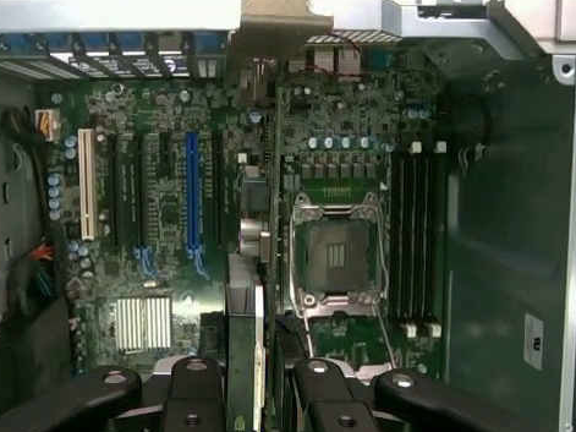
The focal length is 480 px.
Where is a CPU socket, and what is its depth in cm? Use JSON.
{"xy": [336, 249], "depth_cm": 39.0}
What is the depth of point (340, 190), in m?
0.388
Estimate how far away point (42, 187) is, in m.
0.376
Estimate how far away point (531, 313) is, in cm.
28.3
